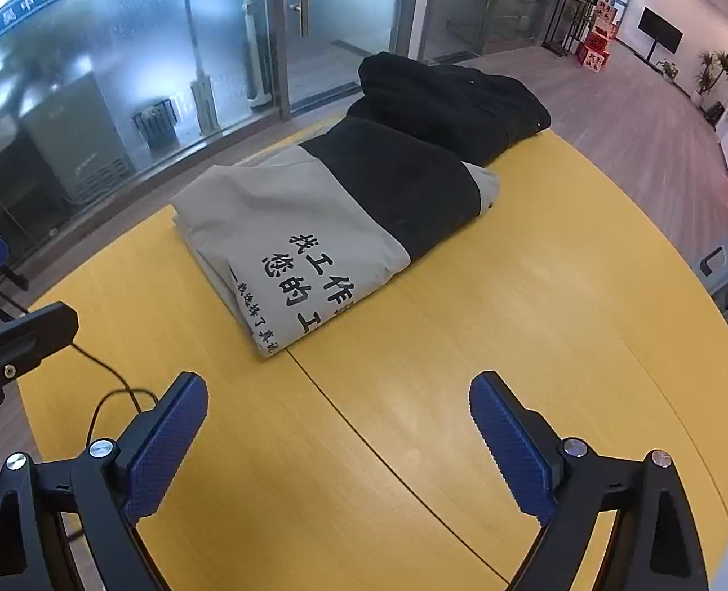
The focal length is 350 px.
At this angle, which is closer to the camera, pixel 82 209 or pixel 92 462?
pixel 92 462

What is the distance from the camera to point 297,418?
35.9 centimetres

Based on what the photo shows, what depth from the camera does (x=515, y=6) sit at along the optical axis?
218.4 centimetres

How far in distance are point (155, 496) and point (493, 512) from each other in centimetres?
37.5

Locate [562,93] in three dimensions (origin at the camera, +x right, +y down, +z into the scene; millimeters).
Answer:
(1835, -1779, 2385)

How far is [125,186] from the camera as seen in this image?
139.6cm

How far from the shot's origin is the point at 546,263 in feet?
1.584

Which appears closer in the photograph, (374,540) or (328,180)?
(374,540)

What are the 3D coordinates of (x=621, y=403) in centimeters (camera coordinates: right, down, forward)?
(37.6, 15.9, 38.7)

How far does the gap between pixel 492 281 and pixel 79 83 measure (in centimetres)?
161.4

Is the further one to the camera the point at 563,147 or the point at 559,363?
the point at 563,147

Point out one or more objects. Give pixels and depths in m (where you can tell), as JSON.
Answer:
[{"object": "thin black cable", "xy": [110, 394]}, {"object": "black garment", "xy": [456, 105], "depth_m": 0.548}, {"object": "yellow table", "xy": [524, 302], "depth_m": 0.447}]

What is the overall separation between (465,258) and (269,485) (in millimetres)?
379

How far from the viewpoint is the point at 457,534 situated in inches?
12.04

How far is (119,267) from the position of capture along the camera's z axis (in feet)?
1.385

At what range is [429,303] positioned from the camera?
17.03 inches

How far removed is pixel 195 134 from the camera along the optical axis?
1.558 metres

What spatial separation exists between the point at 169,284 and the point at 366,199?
11.43 inches
